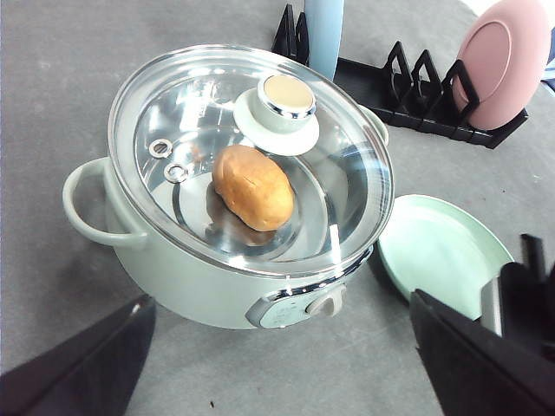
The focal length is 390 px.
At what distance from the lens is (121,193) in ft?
0.903

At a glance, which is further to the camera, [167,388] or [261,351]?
[261,351]

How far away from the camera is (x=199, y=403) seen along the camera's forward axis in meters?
0.339

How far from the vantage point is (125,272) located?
38.0 centimetres

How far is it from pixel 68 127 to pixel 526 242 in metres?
0.483

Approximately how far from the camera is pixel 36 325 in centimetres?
33.3

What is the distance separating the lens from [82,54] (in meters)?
0.515

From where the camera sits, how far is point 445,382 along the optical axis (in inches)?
4.11

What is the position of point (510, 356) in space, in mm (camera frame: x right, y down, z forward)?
(48, 32, 86)

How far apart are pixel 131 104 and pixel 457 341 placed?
29.8cm

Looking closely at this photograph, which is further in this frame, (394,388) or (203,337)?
(394,388)

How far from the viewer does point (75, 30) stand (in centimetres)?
53.3

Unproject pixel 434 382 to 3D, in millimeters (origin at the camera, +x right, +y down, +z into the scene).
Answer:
(41, 49, 111)

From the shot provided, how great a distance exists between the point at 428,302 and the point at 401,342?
0.350 meters

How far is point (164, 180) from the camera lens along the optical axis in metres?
0.387

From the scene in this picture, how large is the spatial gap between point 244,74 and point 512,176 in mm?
516

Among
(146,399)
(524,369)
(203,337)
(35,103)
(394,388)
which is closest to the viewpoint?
(524,369)

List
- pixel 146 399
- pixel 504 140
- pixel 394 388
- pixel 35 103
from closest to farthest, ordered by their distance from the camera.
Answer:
1. pixel 146 399
2. pixel 394 388
3. pixel 35 103
4. pixel 504 140

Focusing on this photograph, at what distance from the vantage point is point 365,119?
0.399 metres

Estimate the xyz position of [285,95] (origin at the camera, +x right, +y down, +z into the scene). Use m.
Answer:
(-0.002, -0.082, 0.290)

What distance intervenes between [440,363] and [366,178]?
11.07 inches

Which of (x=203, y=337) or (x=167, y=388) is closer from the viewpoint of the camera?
(x=167, y=388)

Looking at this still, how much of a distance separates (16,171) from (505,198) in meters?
0.666
